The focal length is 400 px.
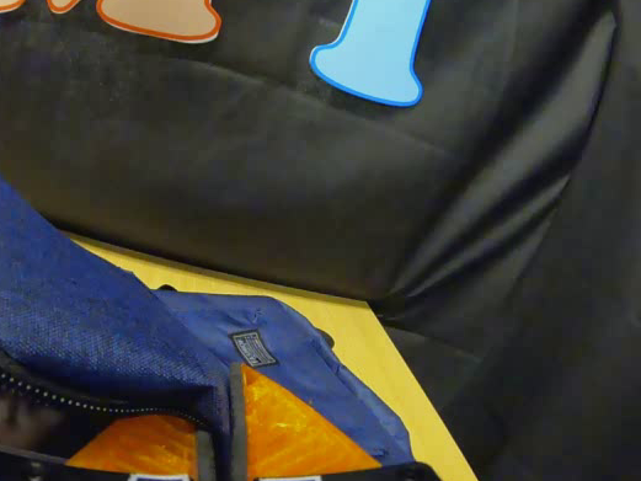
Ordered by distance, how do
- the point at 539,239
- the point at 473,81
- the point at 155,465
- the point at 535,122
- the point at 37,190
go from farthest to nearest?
the point at 539,239 > the point at 535,122 > the point at 473,81 > the point at 37,190 > the point at 155,465

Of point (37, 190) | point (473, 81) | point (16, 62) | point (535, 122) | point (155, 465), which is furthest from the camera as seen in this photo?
point (535, 122)

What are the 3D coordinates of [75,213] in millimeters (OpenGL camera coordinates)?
(-358, 39, -501)

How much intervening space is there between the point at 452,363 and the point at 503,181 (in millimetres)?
491

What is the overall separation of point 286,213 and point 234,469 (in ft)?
1.689

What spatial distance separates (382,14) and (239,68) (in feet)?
0.757

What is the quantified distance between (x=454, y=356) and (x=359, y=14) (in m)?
0.811

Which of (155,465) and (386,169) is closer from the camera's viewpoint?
(155,465)

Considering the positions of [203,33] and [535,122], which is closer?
[203,33]

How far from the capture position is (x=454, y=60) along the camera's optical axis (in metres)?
0.545

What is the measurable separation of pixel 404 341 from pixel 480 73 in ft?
1.927

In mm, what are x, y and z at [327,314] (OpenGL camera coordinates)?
(15, -134, -627)

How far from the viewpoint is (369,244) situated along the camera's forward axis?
2.130 feet

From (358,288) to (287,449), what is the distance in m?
0.607

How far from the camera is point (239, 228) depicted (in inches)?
22.65

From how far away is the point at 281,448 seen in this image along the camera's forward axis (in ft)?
0.300

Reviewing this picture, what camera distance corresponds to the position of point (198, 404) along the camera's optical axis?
104 mm

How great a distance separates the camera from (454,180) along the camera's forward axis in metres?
0.641

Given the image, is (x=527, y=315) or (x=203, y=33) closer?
(x=203, y=33)

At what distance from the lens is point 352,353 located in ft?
1.767

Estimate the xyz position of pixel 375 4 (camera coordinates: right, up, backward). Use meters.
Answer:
(0.100, 0.370, -0.466)

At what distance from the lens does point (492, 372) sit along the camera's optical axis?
83.1 centimetres

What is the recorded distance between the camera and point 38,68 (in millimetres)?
369
